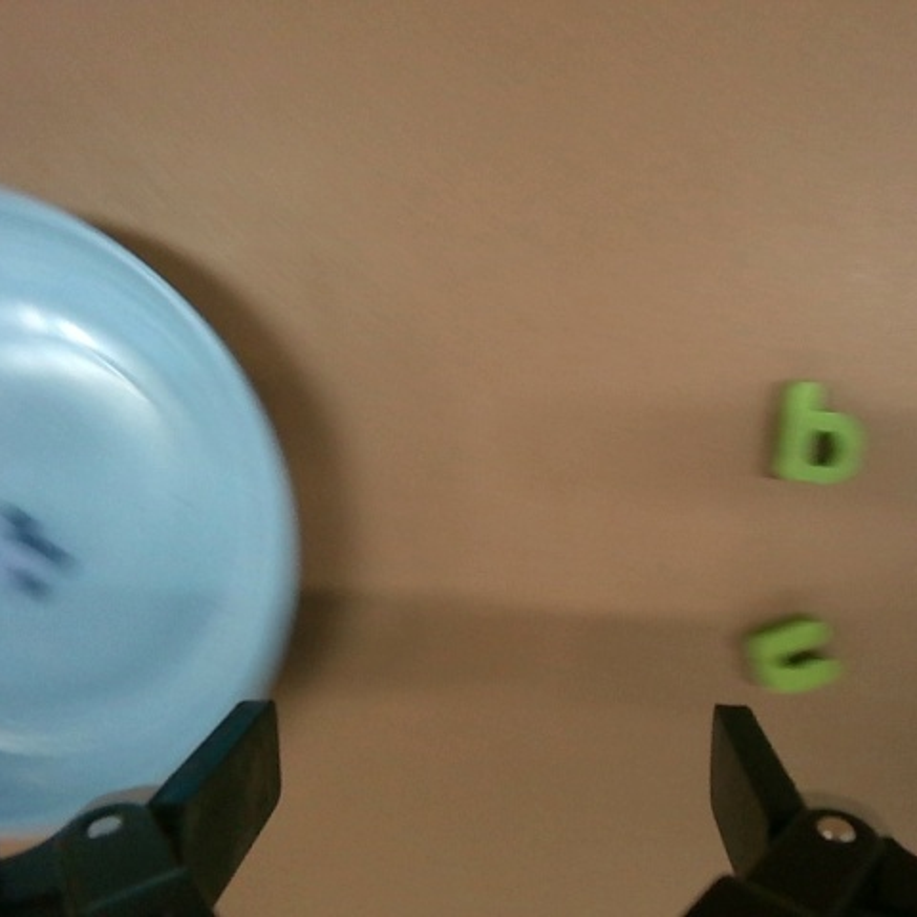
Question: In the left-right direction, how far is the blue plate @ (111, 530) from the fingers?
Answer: Left: 5.1 inches

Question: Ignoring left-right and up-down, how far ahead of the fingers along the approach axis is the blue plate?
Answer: 3.1 inches

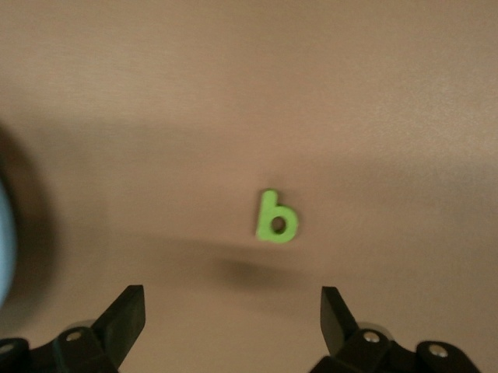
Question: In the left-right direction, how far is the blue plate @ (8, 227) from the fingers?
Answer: Left: 5.4 inches

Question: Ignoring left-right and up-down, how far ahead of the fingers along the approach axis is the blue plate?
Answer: 0.8 inches

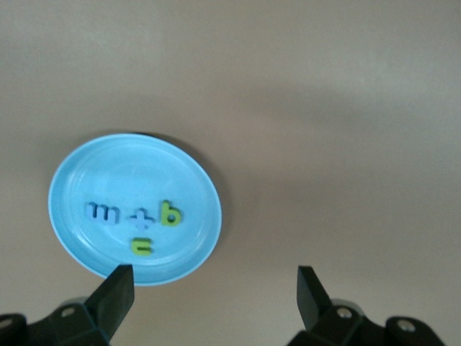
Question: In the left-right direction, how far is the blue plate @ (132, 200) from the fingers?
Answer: Left: 4.5 inches

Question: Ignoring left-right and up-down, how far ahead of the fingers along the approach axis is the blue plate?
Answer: 7.1 inches

